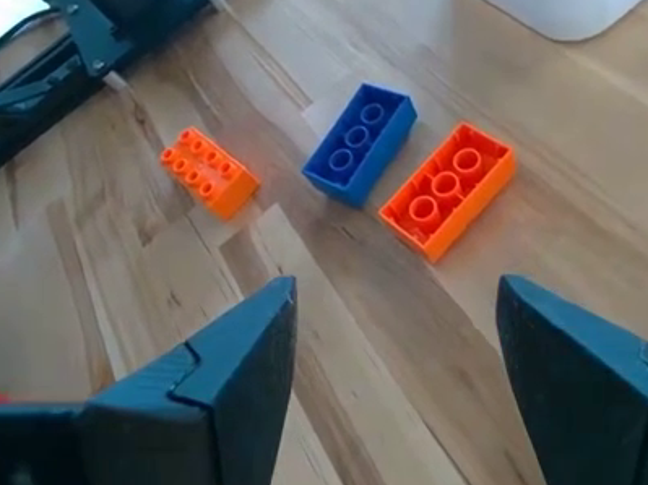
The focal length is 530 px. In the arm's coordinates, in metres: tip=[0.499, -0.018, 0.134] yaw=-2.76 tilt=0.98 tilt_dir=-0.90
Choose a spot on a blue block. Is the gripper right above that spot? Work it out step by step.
Blue block: pixel (359, 145)
Going straight down, the gripper lands at: (510, 416)
Offset right in the image ≈ -0.055 m
Offset up in the image ≈ 0.137 m
Image right, in the arm's axes = (cos(yaw), sin(yaw)) = (cos(-2.76), sin(-2.76)) = (-0.928, -0.372)
Image up, in the arm's axes = (-sin(yaw), cos(yaw)) = (0.372, -0.928)
Move = offset right * image right + offset up * image up = -0.055 * (-0.928, -0.372) + 0.137 * (0.372, -0.928) = (0.102, -0.107) m
New position = tip + move = (0.499, -0.018) + (0.102, -0.107) = (0.601, -0.125) m
Distance to move = sqrt(0.102^2 + (-0.107)^2) = 0.148 m
Lined up (within 0.02 m)? 0.148 >= 0.02, so no
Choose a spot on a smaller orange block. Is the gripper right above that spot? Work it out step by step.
Smaller orange block: pixel (210, 172)
Going straight down, the gripper lands at: (510, 416)
Offset right in the image ≈ -0.151 m
Offset up in the image ≈ 0.145 m
Image right, in the arm's axes = (cos(yaw), sin(yaw)) = (cos(-2.76), sin(-2.76)) = (-0.928, -0.372)
Image up, in the arm's axes = (-sin(yaw), cos(yaw)) = (0.372, -0.928)
Move = offset right * image right + offset up * image up = -0.151 * (-0.928, -0.372) + 0.145 * (0.372, -0.928) = (0.194, -0.078) m
New position = tip + move = (0.499, -0.018) + (0.194, -0.078) = (0.693, -0.096) m
Distance to move = sqrt(0.194^2 + (-0.078)^2) = 0.209 m
Lined up (within 0.02 m)? 0.209 >= 0.02, so no
